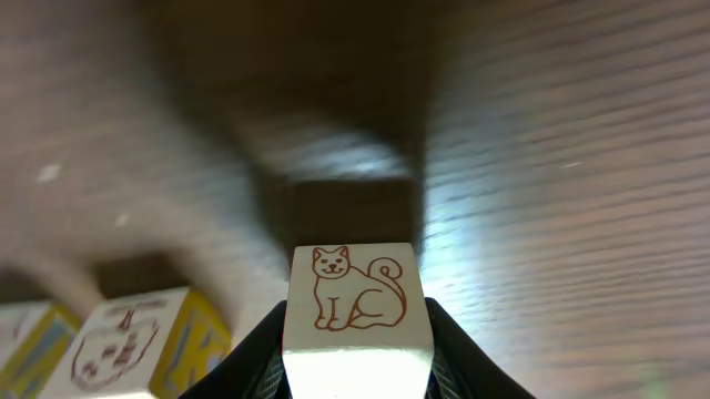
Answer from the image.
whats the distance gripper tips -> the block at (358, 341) The gap is 19 mm.
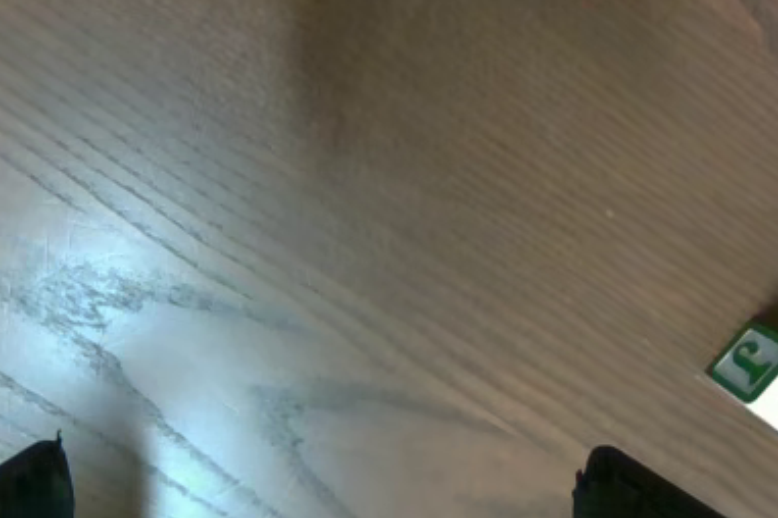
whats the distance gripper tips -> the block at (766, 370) The gap is 235 mm.
